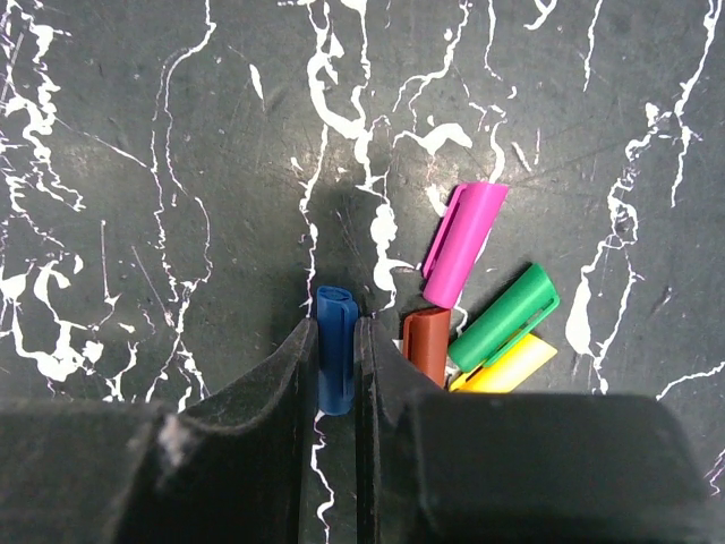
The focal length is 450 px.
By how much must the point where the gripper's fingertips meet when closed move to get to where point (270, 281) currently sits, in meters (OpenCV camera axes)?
(-0.023, -0.015, 0.001)

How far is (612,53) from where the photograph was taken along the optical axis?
13.8cm

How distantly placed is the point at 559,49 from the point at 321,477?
16.5 cm

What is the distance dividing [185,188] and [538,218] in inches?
4.58

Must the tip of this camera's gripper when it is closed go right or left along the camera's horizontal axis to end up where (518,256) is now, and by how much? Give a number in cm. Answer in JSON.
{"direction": "right", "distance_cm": 6.0}

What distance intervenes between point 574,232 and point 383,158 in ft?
0.224

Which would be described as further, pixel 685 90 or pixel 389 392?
pixel 685 90

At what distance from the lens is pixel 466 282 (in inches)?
5.91

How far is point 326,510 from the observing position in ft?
0.541

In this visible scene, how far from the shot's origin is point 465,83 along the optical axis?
0.139 m

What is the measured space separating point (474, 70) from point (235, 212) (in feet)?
0.290

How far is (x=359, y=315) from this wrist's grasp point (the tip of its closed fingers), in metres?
0.008

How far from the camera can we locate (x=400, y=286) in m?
0.150

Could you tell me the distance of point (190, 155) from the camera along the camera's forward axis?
0.469 feet

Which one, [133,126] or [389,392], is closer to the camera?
[389,392]

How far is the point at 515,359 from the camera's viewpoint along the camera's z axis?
144 millimetres

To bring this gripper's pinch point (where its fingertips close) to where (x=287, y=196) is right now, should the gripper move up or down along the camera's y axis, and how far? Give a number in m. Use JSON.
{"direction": "up", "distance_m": 0.043}

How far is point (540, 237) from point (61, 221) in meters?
0.159

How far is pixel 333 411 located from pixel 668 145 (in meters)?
0.141

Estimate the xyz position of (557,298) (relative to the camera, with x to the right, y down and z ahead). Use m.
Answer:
(0.062, 0.007, 0.143)

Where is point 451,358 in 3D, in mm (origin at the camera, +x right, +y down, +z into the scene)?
(29, 27, 147)

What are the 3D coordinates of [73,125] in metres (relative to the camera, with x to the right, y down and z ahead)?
(-0.093, -0.048, 0.141)

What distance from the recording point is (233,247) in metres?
0.148

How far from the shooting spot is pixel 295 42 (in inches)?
5.41
